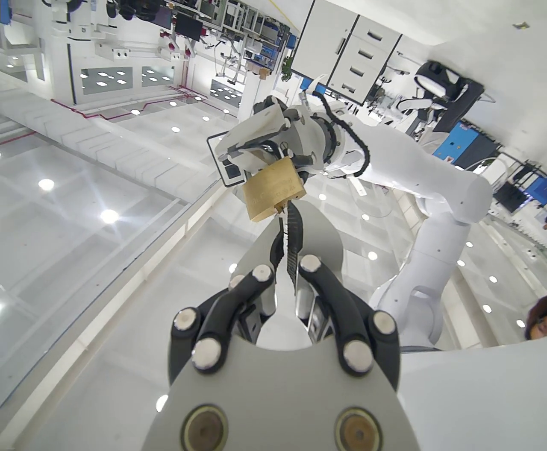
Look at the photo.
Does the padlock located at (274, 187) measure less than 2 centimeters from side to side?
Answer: no
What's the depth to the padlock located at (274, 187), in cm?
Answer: Roughly 14.7 centimeters.
